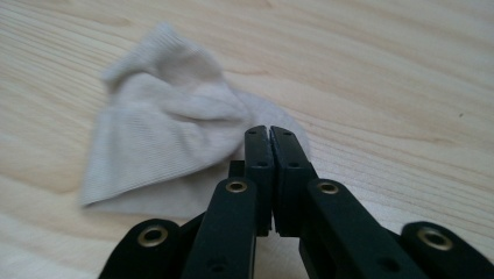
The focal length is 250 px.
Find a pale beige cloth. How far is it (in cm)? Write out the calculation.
Pixel: (175, 119)
Edge pixels: (128, 212), (228, 84)
Apparent size = √((228 - 128)² + (212 - 84)²) = 162 px
Physical size ≈ 7.1 cm
Depth = focal length · physical size / apparent size = 250 · 7.1 / 162 = 11.0 cm
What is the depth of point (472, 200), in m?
0.13
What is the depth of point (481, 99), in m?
0.16
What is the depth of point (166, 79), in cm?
11.2
